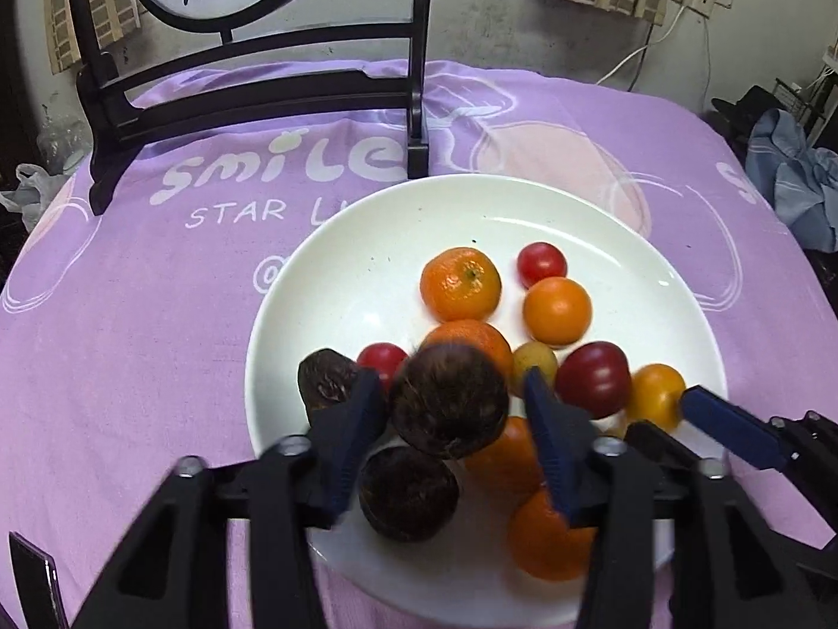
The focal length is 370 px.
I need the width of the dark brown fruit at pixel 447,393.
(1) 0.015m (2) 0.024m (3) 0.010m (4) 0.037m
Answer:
4
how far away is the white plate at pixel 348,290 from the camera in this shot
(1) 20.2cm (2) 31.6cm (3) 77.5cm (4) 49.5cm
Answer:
1
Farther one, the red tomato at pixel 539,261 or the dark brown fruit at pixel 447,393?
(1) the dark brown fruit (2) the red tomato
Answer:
2
